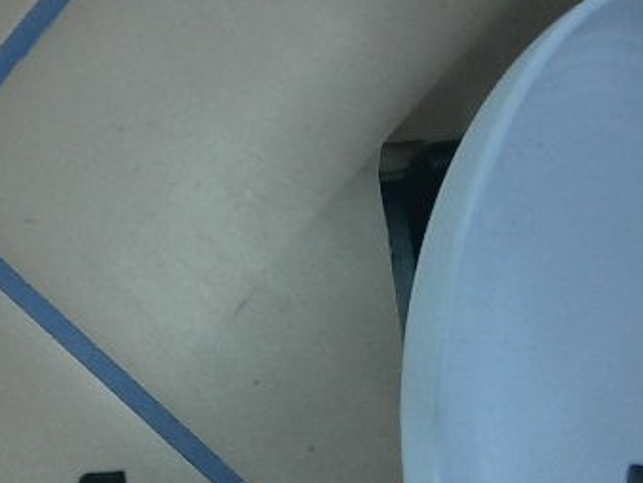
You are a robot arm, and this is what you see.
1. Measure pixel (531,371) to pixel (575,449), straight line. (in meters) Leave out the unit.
0.028
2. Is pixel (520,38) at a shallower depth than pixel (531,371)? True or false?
False.
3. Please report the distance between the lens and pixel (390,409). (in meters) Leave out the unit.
0.344
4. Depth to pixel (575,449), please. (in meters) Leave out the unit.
0.235
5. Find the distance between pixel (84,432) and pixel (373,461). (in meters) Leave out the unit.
0.115
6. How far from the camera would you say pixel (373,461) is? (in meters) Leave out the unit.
0.349
